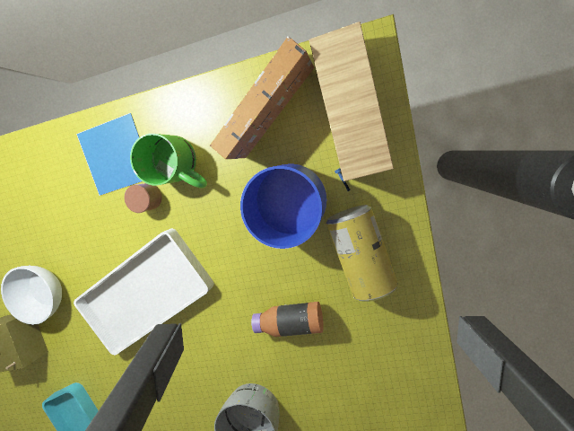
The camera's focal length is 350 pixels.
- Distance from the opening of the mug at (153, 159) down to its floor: 5.8 centimeters
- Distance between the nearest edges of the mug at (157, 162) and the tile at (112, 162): 1.0 centimeters
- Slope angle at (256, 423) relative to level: 0°
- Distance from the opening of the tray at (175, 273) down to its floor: 2.1 centimeters
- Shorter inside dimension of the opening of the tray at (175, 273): 11.3 centimeters
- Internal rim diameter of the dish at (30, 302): 9.9 centimeters
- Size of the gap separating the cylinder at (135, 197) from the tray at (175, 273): 4.1 centimeters
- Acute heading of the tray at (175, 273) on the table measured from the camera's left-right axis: 36°
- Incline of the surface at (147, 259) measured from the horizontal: 0°
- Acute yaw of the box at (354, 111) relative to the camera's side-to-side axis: 75°
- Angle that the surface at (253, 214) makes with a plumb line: 0°
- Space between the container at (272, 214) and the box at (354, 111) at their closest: 3.4 centimeters
